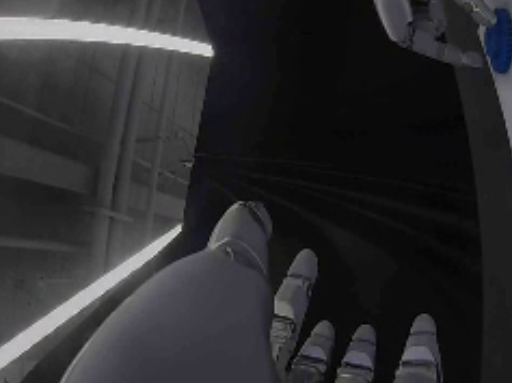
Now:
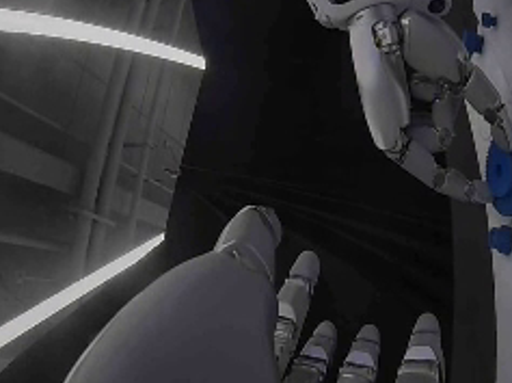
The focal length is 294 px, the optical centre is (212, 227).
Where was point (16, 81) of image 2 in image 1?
[25, 88]
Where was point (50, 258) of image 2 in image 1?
[70, 259]
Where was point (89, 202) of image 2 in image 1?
[105, 200]
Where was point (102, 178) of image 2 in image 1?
[117, 175]
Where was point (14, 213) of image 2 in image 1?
[31, 218]
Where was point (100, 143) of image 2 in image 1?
[112, 141]
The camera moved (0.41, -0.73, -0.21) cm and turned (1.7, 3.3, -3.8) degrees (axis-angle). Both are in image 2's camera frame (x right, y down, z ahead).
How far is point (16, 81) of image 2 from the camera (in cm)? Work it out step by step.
In image 1: (25, 88)
Lens distortion: too large to triangulate
Estimated depth ≈ 178.4 cm
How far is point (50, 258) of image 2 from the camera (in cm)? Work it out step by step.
In image 1: (70, 259)
Lens distortion: too large to triangulate
Estimated depth ≈ 226.1 cm
